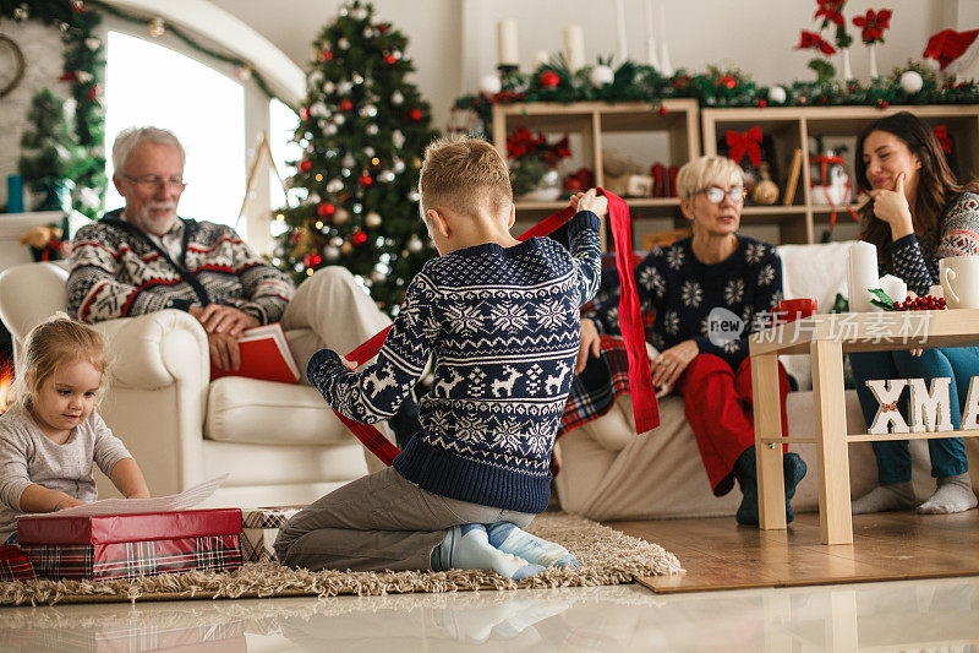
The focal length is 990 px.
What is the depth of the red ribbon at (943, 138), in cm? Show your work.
Endpoints: (936, 126), (950, 155)
Physical size ≈ 14.7 cm
Apparent size = sqrt((950 - 936)^2 + (155 - 126)^2) = 32 px
Depth = focal length * physical size / apparent size = 990 * 14.7 / 32 = 454.8 cm
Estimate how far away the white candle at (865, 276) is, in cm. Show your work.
Endpoints: (862, 241), (862, 312)
Physical size ≈ 15.9 cm
Apparent size = 312 - 241 = 71 px
Depth = focal length * physical size / apparent size = 990 * 15.9 / 71 = 221.7 cm
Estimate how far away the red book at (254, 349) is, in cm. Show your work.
Endpoints: (211, 369), (300, 373)
Physical size ≈ 24.3 cm
Apparent size = sqrt((300 - 211)^2 + (373 - 369)^2) = 89 px
Depth = focal length * physical size / apparent size = 990 * 24.3 / 89 = 270.3 cm
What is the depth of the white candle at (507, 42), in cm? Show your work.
Endpoints: (507, 18), (508, 66)
Physical size ≈ 22.1 cm
Apparent size = sqrt((508 - 507)^2 + (66 - 18)^2) = 48 px
Depth = focal length * physical size / apparent size = 990 * 22.1 / 48 = 455.8 cm
